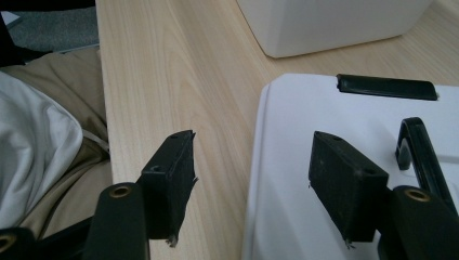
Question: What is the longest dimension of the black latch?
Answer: about 7.0 centimetres

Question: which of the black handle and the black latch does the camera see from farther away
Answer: the black latch

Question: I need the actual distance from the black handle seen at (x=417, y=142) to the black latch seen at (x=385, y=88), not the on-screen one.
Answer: about 7.9 centimetres

